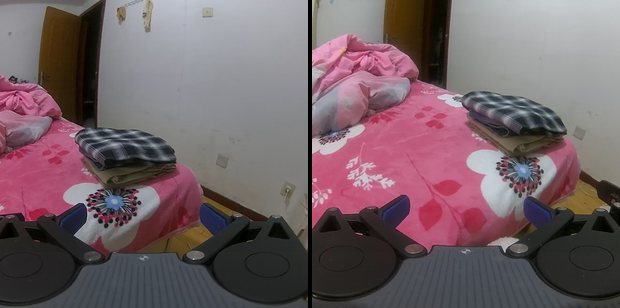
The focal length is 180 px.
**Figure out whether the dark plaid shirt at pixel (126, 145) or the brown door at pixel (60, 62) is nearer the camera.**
Closer: the dark plaid shirt

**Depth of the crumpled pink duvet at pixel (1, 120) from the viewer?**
The camera is 0.532m from the crumpled pink duvet at pixel (1, 120).

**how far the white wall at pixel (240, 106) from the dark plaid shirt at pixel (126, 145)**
I'd say 0.880m.

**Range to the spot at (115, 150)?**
The spot at (115, 150) sits about 0.420m away.

